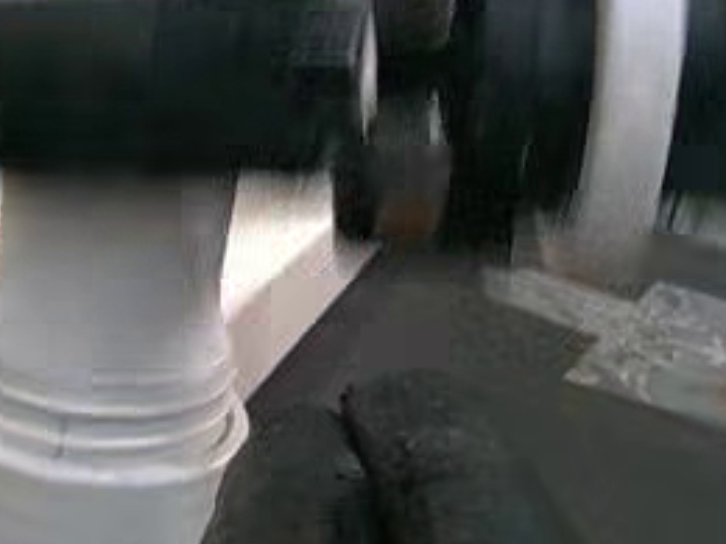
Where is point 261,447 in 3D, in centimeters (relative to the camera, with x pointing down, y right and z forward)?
(1.3, -0.8, 8.5)

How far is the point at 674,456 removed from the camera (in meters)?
0.387

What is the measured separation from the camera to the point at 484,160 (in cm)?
17.5

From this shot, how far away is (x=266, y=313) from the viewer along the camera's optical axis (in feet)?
1.075

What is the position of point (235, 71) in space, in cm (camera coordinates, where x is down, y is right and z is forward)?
(-2.9, -1.9, 16.7)

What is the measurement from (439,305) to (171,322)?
262 millimetres

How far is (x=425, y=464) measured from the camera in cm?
7.6

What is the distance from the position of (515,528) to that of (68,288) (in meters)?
0.147

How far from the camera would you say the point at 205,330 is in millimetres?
219

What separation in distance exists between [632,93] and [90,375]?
10.9 centimetres

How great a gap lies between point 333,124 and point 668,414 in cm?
28.6

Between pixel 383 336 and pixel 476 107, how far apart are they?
258mm

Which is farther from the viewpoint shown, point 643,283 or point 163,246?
point 643,283

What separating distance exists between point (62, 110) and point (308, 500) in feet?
0.371

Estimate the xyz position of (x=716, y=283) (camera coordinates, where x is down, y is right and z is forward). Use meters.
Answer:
(0.006, 0.177, 0.587)

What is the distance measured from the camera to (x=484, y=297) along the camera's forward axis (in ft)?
1.602

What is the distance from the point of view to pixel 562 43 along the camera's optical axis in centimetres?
16.9

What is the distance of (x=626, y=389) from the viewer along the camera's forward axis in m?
0.430

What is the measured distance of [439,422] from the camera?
83mm
